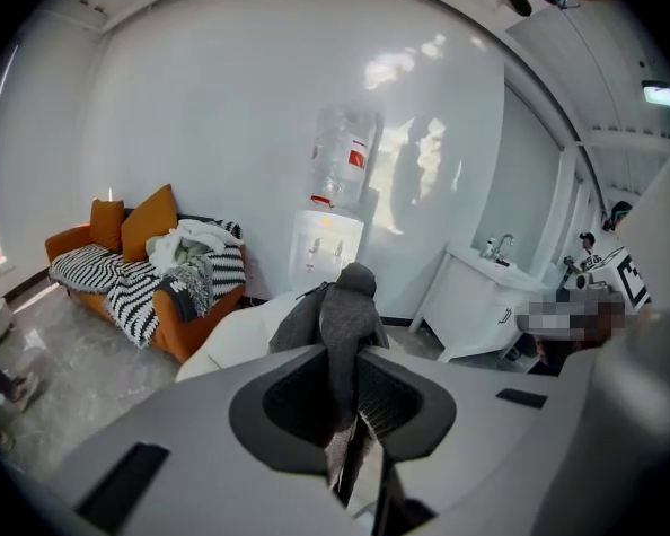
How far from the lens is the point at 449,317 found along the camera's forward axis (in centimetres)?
100.4

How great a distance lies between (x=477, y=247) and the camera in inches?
45.62

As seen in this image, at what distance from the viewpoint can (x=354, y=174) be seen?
2.168 feet

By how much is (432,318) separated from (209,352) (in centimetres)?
135.4

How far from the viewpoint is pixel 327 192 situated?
0.687 meters

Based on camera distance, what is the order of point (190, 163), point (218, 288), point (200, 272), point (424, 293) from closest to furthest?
point (200, 272) → point (218, 288) → point (190, 163) → point (424, 293)

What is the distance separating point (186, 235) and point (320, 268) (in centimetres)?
68.1

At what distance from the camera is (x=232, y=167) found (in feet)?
2.661

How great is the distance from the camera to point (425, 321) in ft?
4.066

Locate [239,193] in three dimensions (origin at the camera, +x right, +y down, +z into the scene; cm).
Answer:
(-56.2, -43.7, 87.8)

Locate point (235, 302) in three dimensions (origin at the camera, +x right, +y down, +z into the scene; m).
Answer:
(-0.563, 0.201, 0.877)

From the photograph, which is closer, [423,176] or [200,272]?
[200,272]

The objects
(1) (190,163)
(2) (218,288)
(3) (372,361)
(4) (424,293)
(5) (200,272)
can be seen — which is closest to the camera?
(3) (372,361)

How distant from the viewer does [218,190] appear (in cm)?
85.6

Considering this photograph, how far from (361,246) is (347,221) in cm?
40.4

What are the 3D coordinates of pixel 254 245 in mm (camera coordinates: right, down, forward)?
(-514, -142, 1023)

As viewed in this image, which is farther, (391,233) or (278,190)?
(391,233)

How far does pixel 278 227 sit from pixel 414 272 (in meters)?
0.982

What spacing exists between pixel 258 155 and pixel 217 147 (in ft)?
0.917

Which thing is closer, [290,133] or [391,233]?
[290,133]

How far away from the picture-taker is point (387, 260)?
1.123 metres

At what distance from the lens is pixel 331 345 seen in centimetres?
10.1

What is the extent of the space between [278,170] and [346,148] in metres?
0.448
